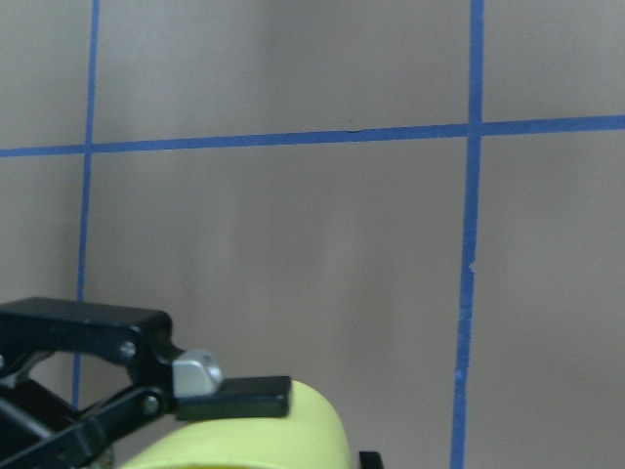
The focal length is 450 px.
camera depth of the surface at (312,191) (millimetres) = 390
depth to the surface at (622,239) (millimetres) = 305
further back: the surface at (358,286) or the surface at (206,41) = surface at (206,41)
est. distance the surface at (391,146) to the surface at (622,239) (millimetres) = 176
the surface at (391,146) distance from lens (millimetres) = 365
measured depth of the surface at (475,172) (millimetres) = 341
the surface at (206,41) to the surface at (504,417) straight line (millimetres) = 416
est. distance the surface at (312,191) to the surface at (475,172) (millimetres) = 133
